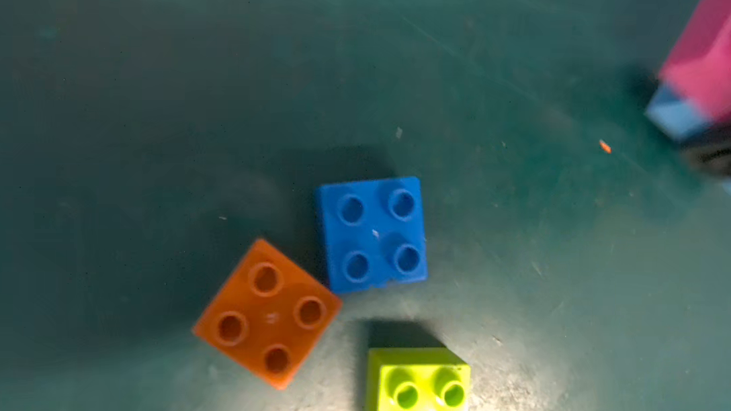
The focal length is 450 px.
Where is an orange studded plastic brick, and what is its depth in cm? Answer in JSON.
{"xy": [268, 314], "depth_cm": 13.0}
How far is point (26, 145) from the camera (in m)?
0.13
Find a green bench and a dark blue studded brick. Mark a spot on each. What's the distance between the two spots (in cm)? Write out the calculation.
Green bench: at (34, 22), depth ≈ 12.8 cm
Dark blue studded brick: at (373, 235), depth ≈ 13.8 cm
Gap across the image ≈ 11.2 cm
Depth gap = 13.8 - 12.8 = 1.0 cm
Straight-line distance = √(gap across the image² + depth gap²) = √(11.2² + 1.0²) = 11.2 cm
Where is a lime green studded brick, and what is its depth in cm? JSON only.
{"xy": [417, 403], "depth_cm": 14.1}
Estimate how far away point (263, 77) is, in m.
0.14
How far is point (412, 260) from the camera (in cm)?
14.0
